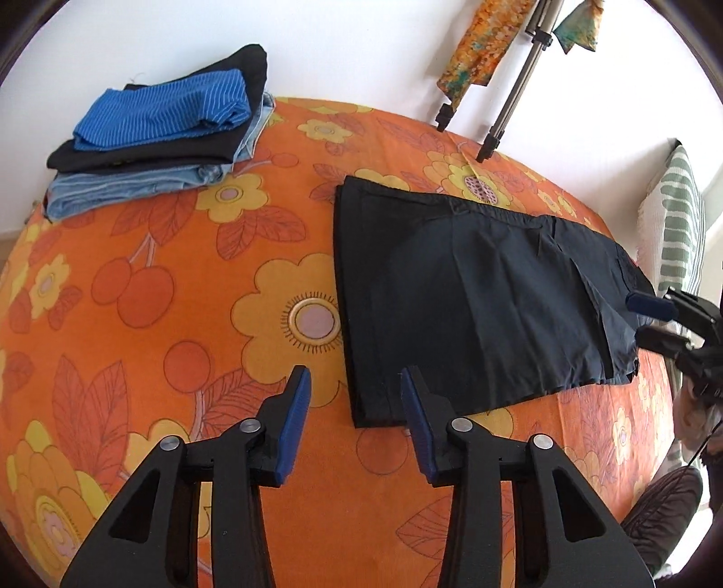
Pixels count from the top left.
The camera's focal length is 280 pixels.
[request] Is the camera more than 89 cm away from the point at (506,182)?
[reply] no
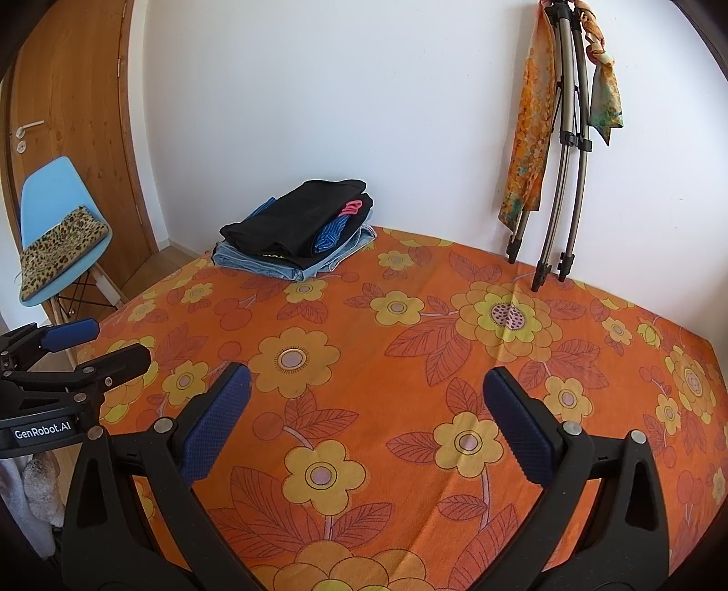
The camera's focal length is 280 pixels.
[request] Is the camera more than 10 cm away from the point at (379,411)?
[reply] yes
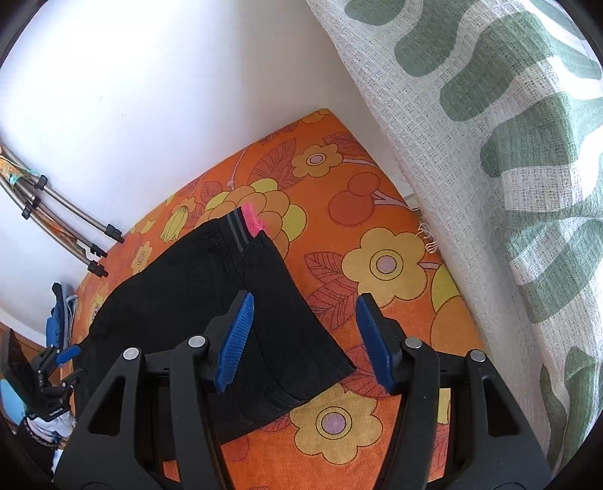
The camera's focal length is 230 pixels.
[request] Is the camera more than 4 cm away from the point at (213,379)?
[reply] yes
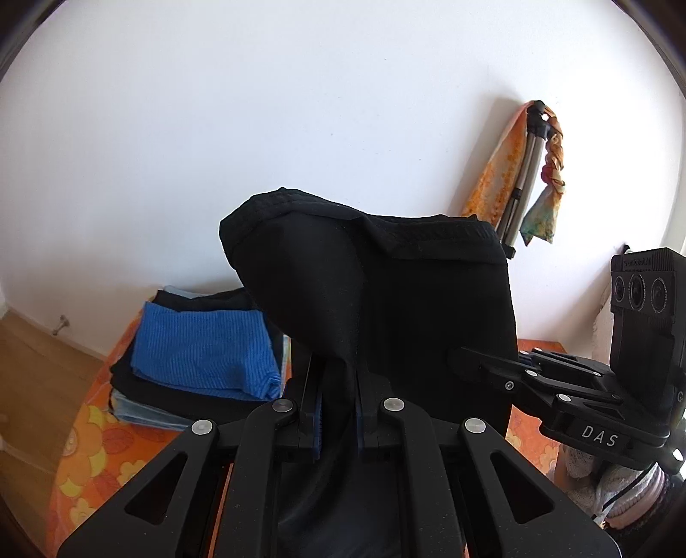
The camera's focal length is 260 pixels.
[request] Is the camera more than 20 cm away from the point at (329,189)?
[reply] yes
